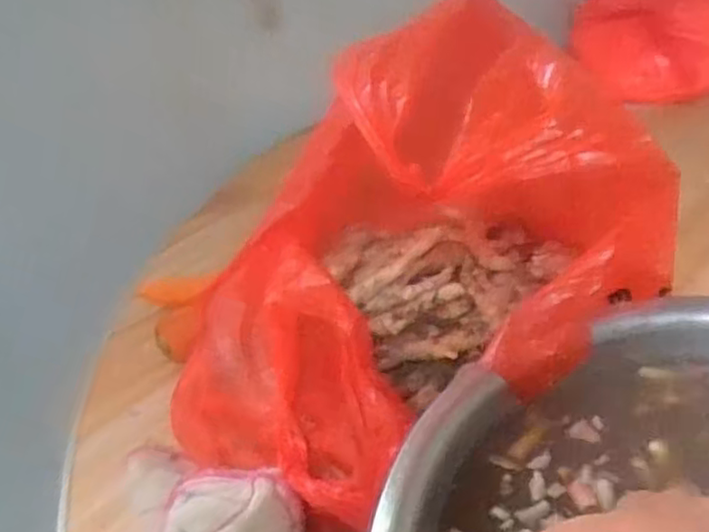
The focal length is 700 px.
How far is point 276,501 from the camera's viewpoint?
0.428m

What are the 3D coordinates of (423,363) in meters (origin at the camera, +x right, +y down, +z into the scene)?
(0.053, 0.074, 0.535)

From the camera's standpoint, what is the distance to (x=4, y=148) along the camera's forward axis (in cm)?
62.2

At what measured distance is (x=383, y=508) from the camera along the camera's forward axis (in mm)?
354

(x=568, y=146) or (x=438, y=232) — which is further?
(x=438, y=232)

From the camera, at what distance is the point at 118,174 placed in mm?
768

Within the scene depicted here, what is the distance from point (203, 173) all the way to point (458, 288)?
434 mm

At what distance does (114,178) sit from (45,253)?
0.116m

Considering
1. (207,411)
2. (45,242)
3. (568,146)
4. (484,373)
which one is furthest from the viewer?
(45,242)

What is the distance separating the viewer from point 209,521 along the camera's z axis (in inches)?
16.67

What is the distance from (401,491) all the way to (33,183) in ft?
1.545

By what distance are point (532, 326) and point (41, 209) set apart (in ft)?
1.545

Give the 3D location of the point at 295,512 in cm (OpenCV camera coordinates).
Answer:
(-3.4, 14.6, 42.3)

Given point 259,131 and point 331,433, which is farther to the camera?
point 259,131

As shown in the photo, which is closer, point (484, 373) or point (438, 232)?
point (484, 373)

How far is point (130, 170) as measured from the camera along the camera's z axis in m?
0.783

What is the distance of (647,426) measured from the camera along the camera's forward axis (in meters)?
0.405

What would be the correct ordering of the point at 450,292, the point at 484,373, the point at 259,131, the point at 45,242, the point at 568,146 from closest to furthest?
1. the point at 568,146
2. the point at 484,373
3. the point at 450,292
4. the point at 45,242
5. the point at 259,131

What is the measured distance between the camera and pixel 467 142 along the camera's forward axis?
1.175 ft

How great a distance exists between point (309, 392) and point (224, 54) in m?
0.568

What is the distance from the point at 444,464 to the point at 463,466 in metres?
0.013

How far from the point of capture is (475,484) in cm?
38.5

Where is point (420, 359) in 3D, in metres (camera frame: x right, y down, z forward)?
(0.050, 0.071, 0.530)
